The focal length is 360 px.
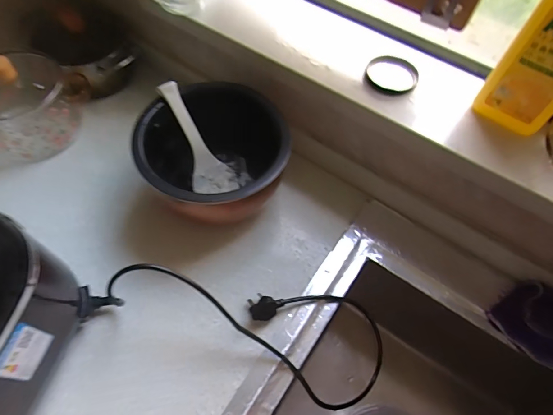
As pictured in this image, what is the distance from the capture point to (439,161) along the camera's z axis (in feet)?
1.531

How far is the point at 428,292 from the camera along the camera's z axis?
52.5cm

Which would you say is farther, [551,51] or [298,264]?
[298,264]

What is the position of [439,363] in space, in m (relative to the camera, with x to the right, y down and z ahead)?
(0.295, 0.282, 0.651)

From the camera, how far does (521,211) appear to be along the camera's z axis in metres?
0.453

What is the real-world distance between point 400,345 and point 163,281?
0.453 m

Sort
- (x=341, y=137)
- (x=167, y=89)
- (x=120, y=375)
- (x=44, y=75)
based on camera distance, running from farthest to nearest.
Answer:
(x=44, y=75)
(x=341, y=137)
(x=167, y=89)
(x=120, y=375)

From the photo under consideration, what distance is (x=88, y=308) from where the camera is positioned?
0.456 meters

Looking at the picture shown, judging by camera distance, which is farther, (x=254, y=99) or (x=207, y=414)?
(x=254, y=99)

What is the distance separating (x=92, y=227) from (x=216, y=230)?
0.631ft

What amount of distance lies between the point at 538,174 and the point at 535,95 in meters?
0.092

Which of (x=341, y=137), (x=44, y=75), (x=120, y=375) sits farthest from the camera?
(x=44, y=75)

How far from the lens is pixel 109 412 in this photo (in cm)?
42.5

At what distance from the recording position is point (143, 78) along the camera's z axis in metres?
0.672

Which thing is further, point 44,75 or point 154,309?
point 44,75

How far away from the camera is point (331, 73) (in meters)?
0.494

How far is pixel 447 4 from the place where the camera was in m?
0.430

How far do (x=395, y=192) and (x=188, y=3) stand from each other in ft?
1.420

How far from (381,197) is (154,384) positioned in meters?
0.423

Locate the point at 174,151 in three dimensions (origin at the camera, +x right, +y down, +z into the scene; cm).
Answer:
(-16.7, -9.2, 58.9)

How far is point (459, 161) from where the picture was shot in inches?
17.37

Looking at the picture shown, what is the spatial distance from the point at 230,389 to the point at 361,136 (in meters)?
0.387

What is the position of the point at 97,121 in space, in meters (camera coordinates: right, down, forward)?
(-0.320, -0.154, 0.642)
